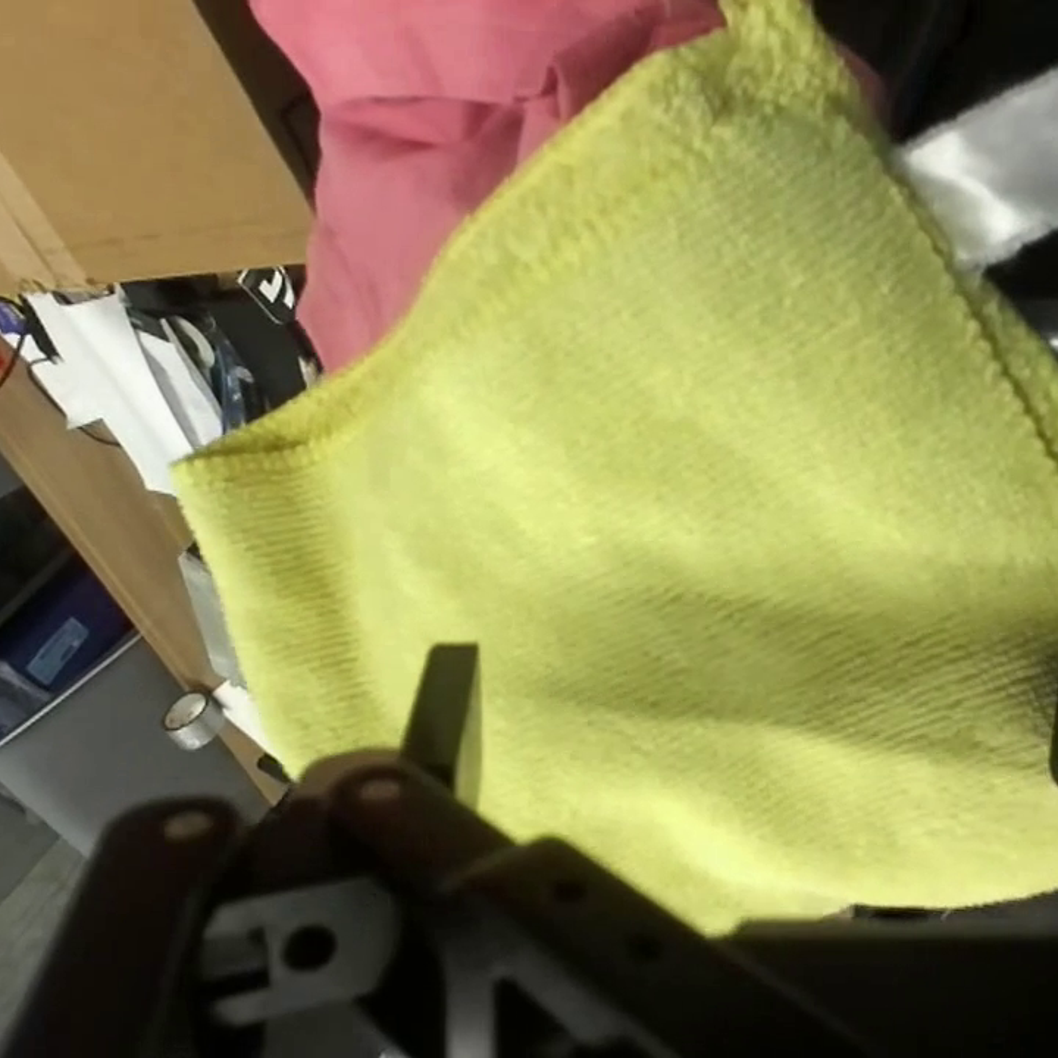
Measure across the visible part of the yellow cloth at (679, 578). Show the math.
Actual span ≈ 13.5 cm
Endpoints: (453, 238), (897, 905)
Span in the image = √((897 − 453)² + (905 − 238)²) = 801 px
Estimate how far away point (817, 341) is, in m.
0.15
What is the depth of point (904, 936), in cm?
9.5
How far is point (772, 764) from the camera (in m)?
0.18
